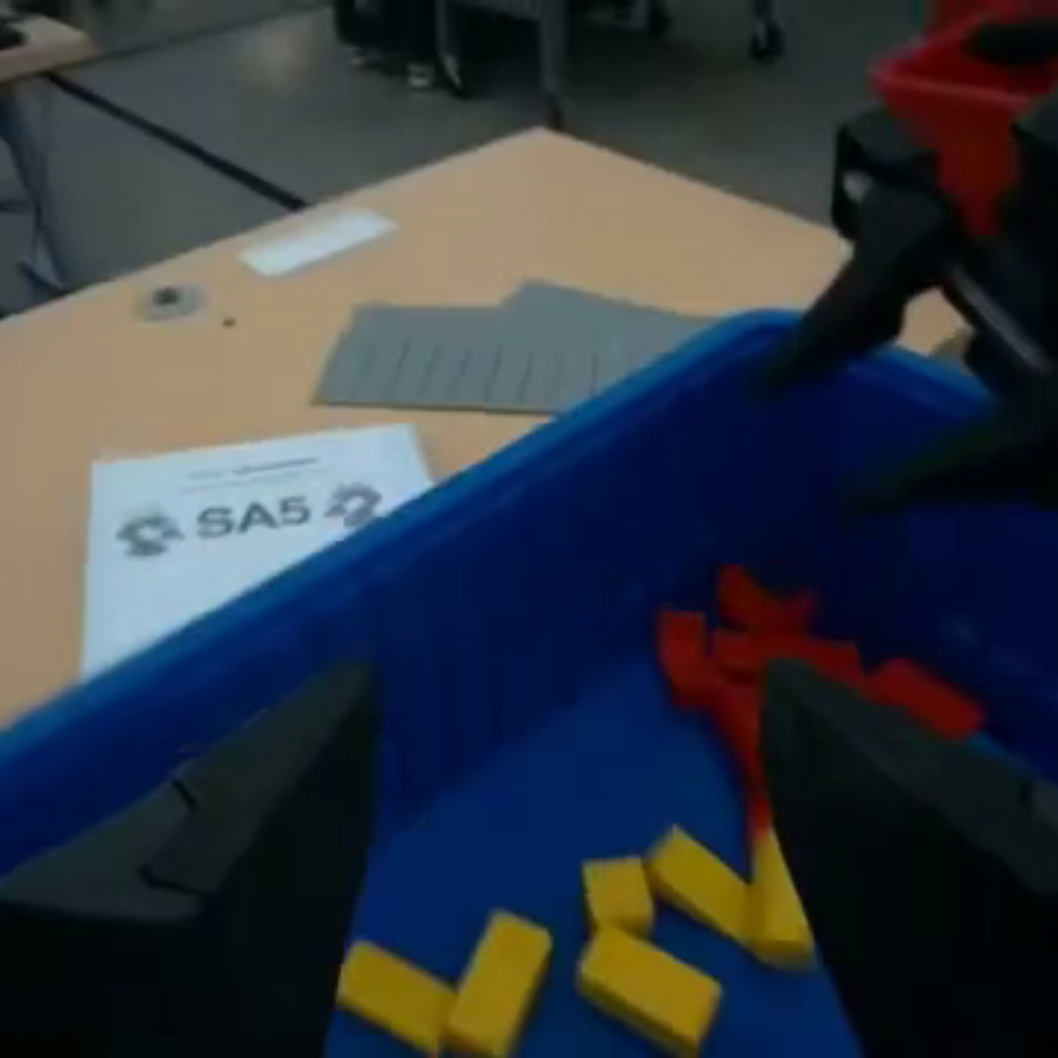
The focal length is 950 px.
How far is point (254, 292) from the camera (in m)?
1.065
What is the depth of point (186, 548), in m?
0.699
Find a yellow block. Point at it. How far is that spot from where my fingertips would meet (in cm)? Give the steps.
Where the fingertips would meet: at (579, 703), depth ≈ 11.0 cm
Yellow block: at (501, 983), depth ≈ 44.6 cm
Ahead = object depth - fingertip depth = 44.6 - 11.0 = 33.6 cm
Right of the fingertips ≈ -0.6 cm
Down from the fingertips ≈ 19.1 cm
Distance = √(ahead² + right² + down²) = √(33.6² + (-0.6)² + 19.1²) = 38.7 cm
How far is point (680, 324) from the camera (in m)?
0.958
